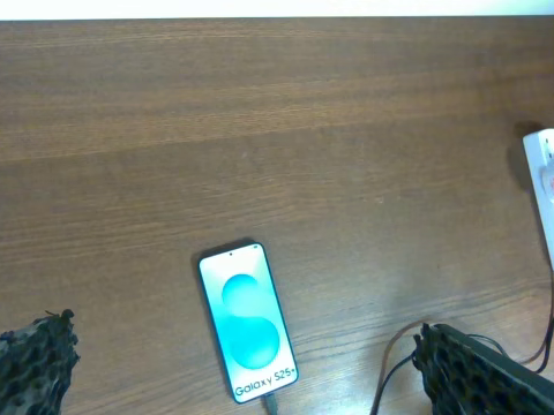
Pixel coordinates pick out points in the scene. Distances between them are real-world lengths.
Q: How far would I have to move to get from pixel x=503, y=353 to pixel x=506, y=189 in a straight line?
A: 0.226 m
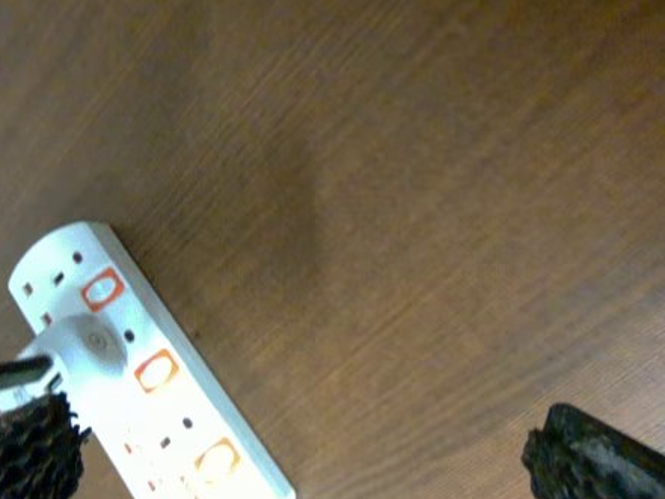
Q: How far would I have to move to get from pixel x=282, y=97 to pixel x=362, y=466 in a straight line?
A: 0.192 m
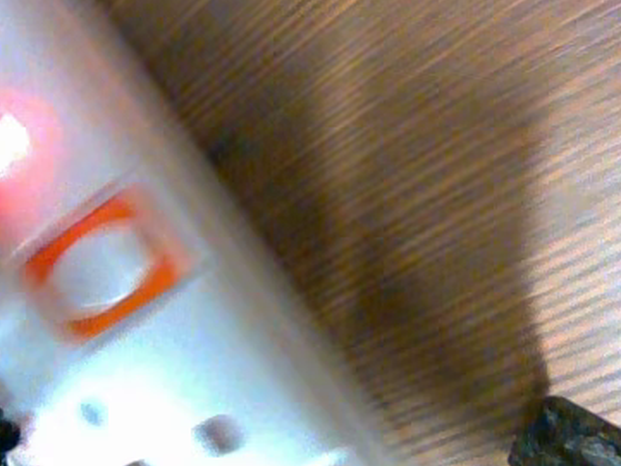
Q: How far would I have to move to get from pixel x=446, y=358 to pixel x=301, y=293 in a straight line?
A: 0.028 m
